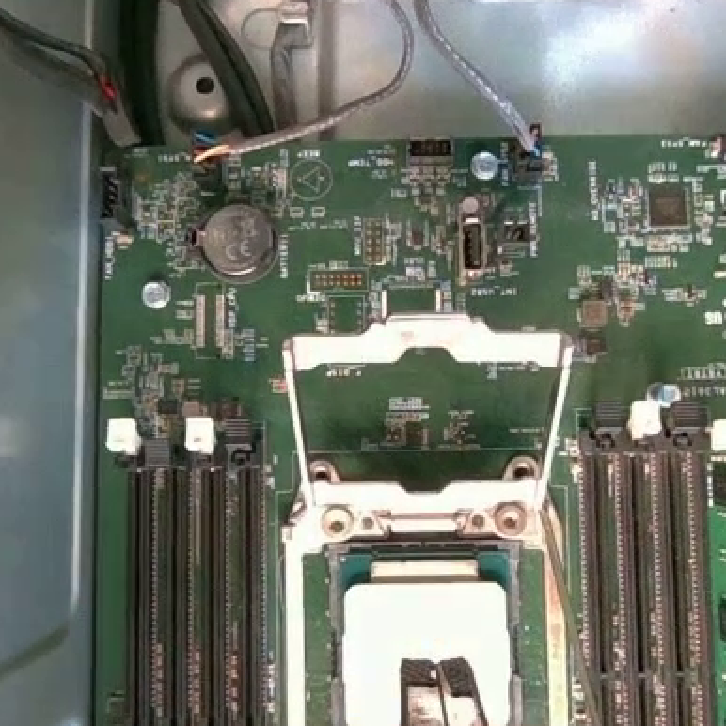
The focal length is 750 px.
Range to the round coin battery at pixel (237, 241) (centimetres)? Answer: About 20.6 cm
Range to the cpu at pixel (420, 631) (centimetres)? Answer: About 19.4 cm
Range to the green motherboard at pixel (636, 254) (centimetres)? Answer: About 21.1 cm
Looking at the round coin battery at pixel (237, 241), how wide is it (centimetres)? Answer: About 2.1 cm
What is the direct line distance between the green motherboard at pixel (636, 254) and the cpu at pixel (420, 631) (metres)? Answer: About 0.120 m
